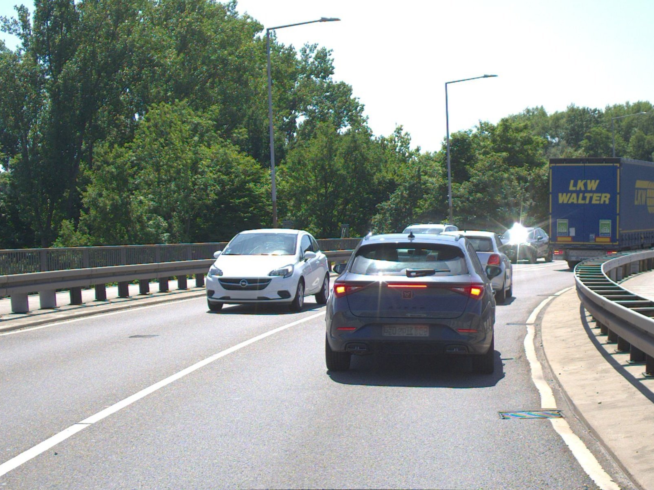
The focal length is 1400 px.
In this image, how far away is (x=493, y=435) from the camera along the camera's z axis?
10158 mm

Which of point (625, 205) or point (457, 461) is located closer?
point (457, 461)

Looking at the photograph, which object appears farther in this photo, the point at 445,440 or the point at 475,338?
the point at 475,338

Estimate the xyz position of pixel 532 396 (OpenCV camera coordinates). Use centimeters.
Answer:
(184, 134, 1247)

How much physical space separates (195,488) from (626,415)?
389 cm

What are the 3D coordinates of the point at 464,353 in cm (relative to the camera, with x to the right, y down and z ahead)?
(129, 101, 1314)

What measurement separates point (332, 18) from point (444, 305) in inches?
1429

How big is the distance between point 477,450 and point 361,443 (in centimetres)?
82

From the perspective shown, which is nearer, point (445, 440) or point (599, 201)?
point (445, 440)

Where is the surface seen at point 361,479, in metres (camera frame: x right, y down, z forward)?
(0.20, 1.39, 8.34)

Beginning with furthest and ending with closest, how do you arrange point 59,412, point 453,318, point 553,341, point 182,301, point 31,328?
point 182,301 > point 31,328 > point 553,341 > point 453,318 > point 59,412

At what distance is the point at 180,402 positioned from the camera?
477 inches

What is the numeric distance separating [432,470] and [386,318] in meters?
4.54

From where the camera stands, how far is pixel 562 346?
56.6 ft

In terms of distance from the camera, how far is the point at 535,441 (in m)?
9.84

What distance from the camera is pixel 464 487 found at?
820cm

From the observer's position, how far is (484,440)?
10043mm

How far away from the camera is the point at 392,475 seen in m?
8.55

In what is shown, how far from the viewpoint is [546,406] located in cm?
1176

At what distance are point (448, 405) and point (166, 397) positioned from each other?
8.21 ft

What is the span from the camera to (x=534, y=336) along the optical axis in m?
19.0

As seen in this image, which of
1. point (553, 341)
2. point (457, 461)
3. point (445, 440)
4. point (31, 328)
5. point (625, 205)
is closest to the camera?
point (457, 461)

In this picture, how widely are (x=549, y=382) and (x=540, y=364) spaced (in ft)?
5.48
